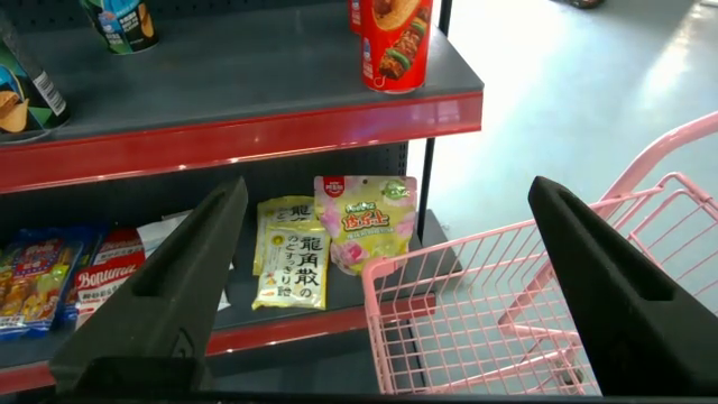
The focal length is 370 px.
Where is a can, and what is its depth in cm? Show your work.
Position in the image: (395, 18)
Opposite edges: (362, 46), (427, 46)
Apparent size = 427 - 362 = 65 px
Actual size ≈ 6.0 cm
Depth = focal length * actual size / apparent size = 370 * 6.0 / 65 = 34.2 cm
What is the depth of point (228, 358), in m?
0.996
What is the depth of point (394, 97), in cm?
36.1
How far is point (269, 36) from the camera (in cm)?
48.5
